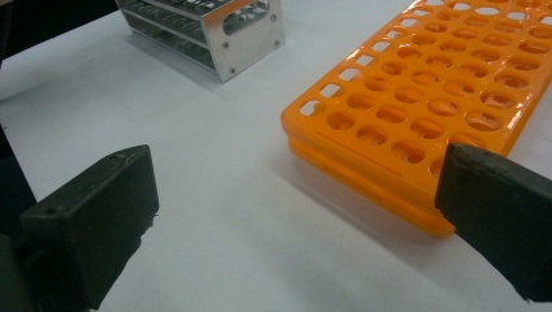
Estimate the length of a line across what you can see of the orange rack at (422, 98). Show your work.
Real size: about 12.8 cm
Edge pixels: (364, 42), (518, 135)
Apparent size = sqrt((518 - 364)^2 + (135 - 42)^2) = 180 px
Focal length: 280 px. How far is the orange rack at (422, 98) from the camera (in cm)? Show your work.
Distance from the camera = focal length * real size / apparent size = 280 * 12.8 / 180 = 19.9 cm
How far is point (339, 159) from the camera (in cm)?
16.9
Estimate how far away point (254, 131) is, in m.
0.256
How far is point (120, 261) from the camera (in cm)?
6.7
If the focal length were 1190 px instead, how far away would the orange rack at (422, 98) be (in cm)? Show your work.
Distance from the camera = focal length * real size / apparent size = 1190 * 12.8 / 180 = 84.6 cm
